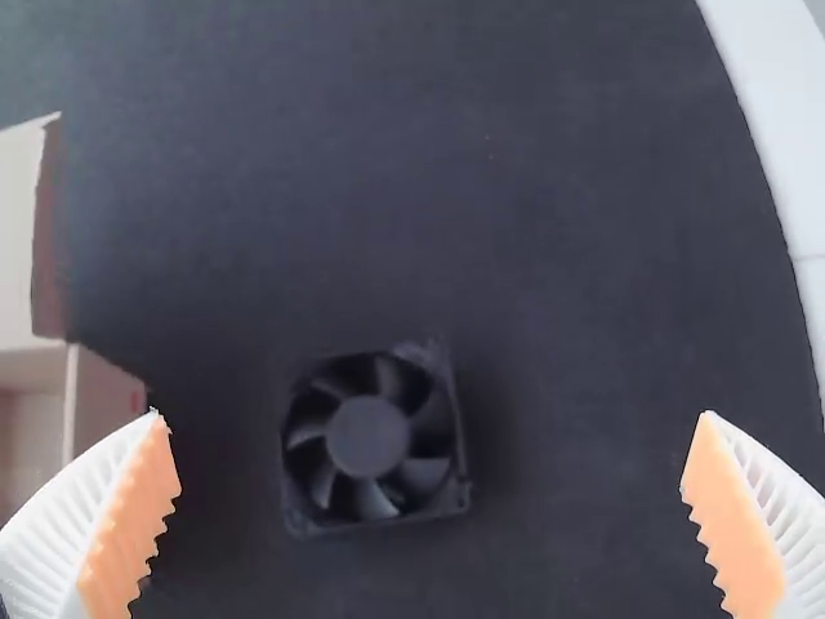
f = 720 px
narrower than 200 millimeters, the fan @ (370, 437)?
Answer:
yes
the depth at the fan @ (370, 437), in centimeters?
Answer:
The camera is 35.1 centimeters from the fan @ (370, 437).
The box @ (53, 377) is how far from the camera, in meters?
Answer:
It's 0.371 meters away.
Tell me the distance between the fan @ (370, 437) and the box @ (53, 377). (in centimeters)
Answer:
Just about 19.7 centimeters.
